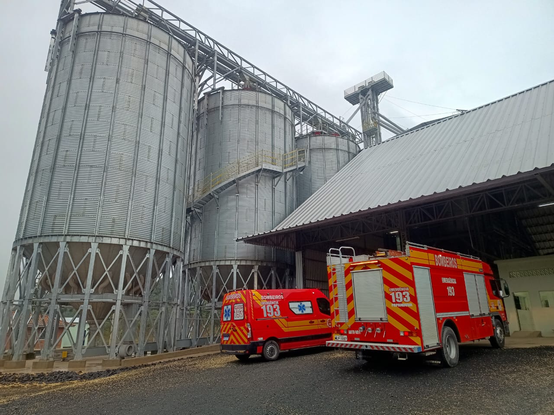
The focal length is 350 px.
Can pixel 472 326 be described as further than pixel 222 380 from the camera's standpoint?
Yes

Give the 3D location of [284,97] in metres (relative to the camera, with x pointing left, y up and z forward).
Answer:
(-0.71, 10.93, 34.88)

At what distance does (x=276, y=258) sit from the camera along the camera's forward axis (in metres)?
25.0

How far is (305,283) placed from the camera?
23734mm

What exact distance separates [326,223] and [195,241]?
36.1 ft

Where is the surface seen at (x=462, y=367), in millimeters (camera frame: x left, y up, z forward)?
(-5003, -4325, 9484)

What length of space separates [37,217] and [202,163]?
12.6 meters

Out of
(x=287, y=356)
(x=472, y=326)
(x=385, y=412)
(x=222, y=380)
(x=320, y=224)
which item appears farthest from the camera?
(x=320, y=224)

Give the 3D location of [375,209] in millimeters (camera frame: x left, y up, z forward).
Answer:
(-4644, -72, 16656)

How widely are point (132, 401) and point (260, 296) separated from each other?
6780 mm

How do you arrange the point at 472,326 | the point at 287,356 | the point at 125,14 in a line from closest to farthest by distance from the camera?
the point at 472,326 → the point at 287,356 → the point at 125,14

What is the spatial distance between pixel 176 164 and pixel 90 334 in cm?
1031

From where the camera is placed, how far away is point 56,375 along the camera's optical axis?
12.0 m

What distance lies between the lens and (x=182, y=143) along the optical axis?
22.0m

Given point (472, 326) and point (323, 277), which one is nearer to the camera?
point (472, 326)

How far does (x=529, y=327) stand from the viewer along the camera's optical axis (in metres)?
20.2

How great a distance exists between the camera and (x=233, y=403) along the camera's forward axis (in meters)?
7.10

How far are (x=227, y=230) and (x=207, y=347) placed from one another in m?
8.13

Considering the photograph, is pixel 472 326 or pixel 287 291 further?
pixel 287 291

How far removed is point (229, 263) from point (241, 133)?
32.5 feet

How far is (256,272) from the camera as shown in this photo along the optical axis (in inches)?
941

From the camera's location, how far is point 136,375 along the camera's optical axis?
11.4 m

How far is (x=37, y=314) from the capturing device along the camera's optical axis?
1680cm
